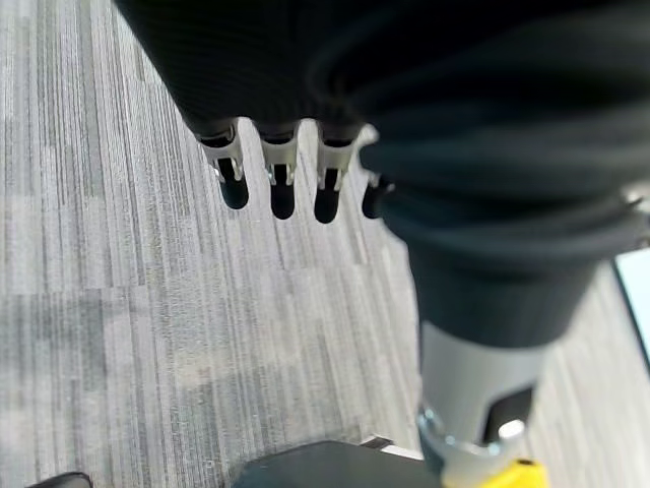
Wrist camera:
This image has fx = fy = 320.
Depth reading at pixel (358, 339)?
approx. 799 mm
Depth reading at pixel (113, 413)?
approx. 517 mm
Depth reading at pixel (216, 154)?
approx. 134 mm
Depth reading at pixel (441, 376)?
approx. 109 mm
Depth reading at pixel (145, 258)?
approx. 596 mm
Depth reading at pixel (9, 374)?
approx. 463 mm
If I'm looking through this camera, how far away is pixel (413, 247)?
approx. 87 mm
